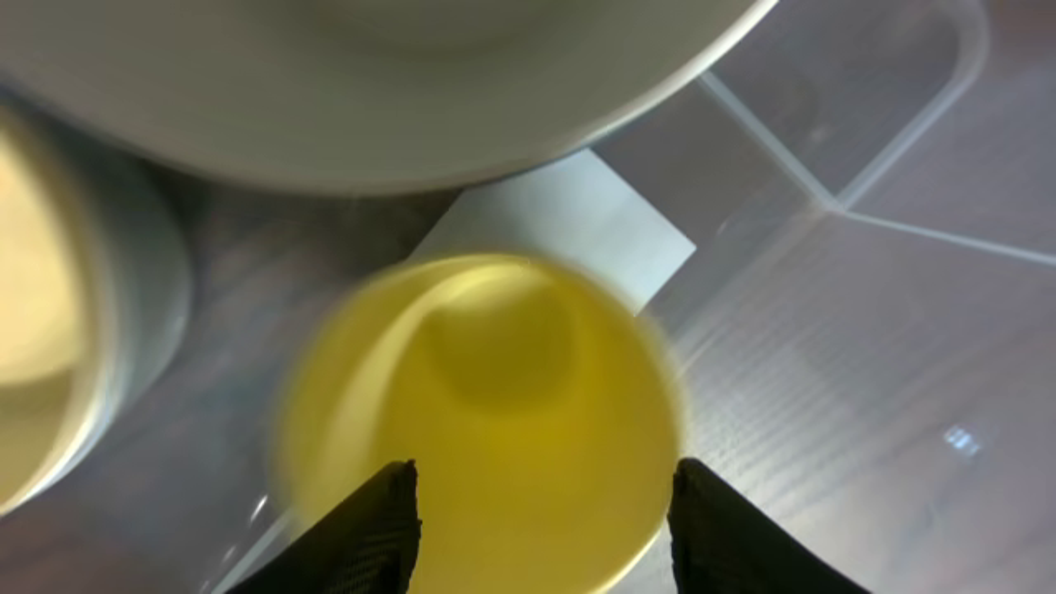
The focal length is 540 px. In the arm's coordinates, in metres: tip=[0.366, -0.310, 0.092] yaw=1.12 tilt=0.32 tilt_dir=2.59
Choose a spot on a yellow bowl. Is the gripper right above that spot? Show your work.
Yellow bowl: at (485, 372)
Where the gripper would land: (520, 372)
Error right in the image ≈ -0.011 m
Error up in the image ≈ 0.000 m
Image right, in the arm's axes = (cos(yaw), sin(yaw)) = (cos(1.12), sin(1.12)) = (0.436, 0.900)
Image up, in the arm's axes = (-sin(yaw), cos(yaw)) = (-0.900, 0.436)
Move = error right · image right + error up · image up = -0.011 · (0.436, 0.900) + 0.000 · (-0.900, 0.436) = (-0.005, -0.010) m
New position = tip + move = (0.366, -0.310) + (-0.005, -0.010) = (0.361, -0.320) m
Distance to move = √((-0.005)² + (-0.010)²) = 0.011 m
Lined up (within 0.02 m)? 0.011 < 0.02, so yes
